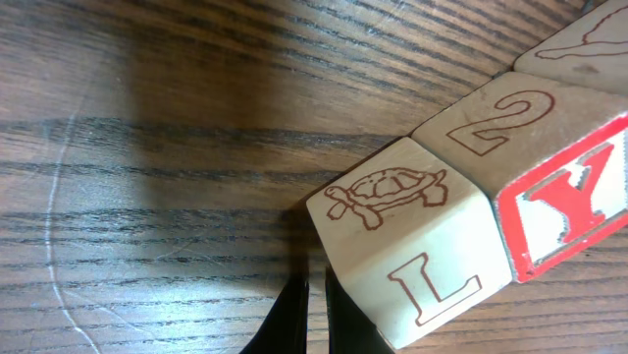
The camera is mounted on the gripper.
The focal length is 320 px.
### With the camera at the origin and axes x right, y down, z forward, what are the coordinates of the turtle drawing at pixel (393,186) in centimetres?
(1.7, 0.2, 7.1)

